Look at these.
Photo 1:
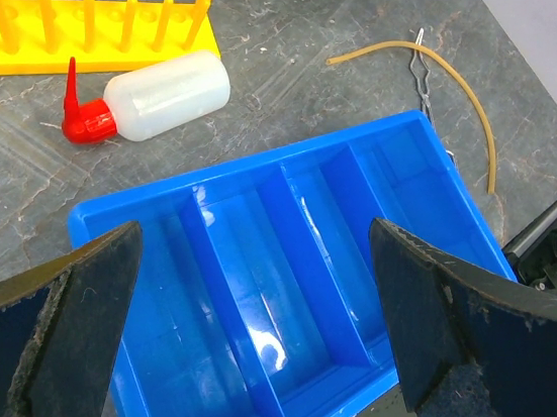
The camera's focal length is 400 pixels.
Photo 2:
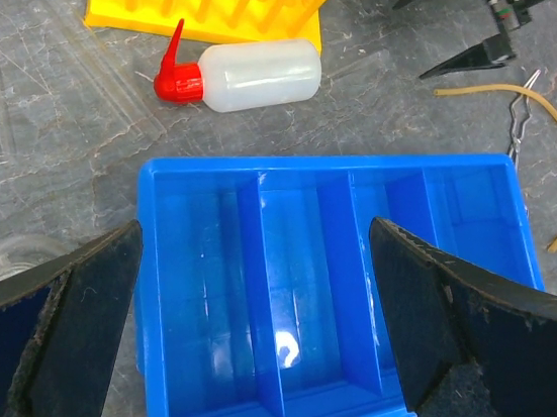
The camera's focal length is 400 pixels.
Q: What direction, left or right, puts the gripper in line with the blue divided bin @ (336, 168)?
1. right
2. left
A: 1
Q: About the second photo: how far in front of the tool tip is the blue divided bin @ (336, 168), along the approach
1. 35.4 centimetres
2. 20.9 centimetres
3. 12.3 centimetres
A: 3
